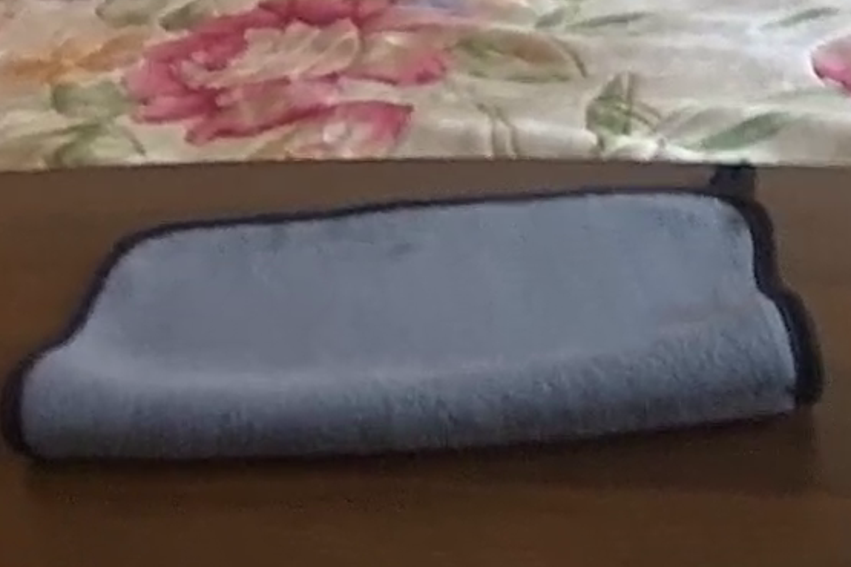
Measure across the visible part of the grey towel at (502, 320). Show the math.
Physical size ~ 26.4 cm
Edge pixels: (38, 354), (795, 300)
Size in the image = sqrt((795 - 38)**2 + (354 - 300)**2) = 759 px
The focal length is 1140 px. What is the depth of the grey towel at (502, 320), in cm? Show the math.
Distance from the camera = focal length * physical size / size in the image = 1140 * 26.4 / 759 = 39.7 cm
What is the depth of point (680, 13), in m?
0.775
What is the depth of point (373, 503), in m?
0.349
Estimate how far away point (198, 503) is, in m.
0.352
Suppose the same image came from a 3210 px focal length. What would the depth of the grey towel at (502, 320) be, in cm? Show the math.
Distance from the camera = focal length * physical size / size in the image = 3210 * 26.4 / 759 = 111.7 cm
